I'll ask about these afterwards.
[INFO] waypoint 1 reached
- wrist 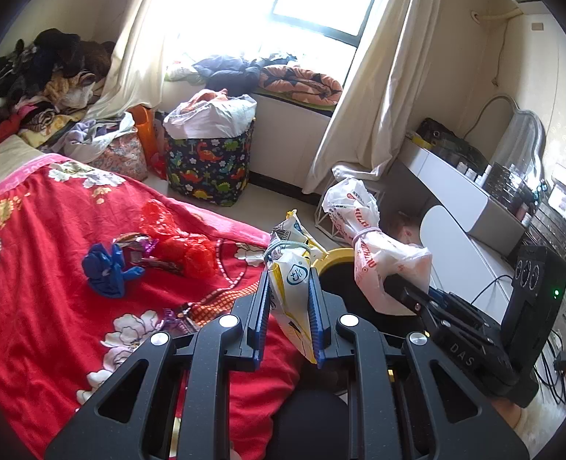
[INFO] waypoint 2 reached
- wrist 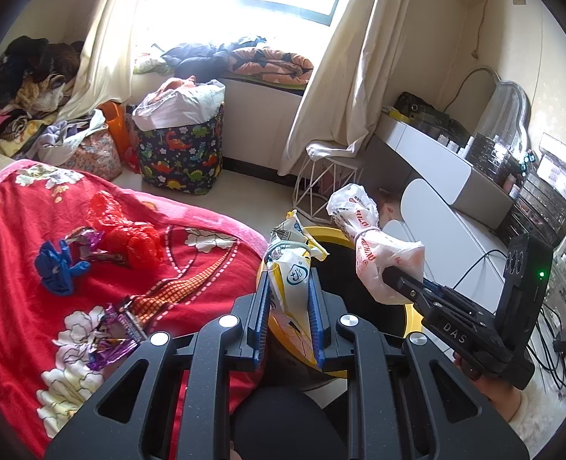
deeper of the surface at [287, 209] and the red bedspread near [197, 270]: the surface at [287, 209]
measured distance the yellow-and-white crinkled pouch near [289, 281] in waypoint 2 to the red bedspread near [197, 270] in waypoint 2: 20.8 centimetres
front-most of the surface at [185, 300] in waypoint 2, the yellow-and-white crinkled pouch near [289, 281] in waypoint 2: the yellow-and-white crinkled pouch near [289, 281] in waypoint 2
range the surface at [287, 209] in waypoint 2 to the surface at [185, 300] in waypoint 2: 116.8 centimetres
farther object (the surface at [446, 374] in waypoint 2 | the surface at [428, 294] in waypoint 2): the surface at [428, 294] in waypoint 2
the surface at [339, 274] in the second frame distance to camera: 42.9 centimetres
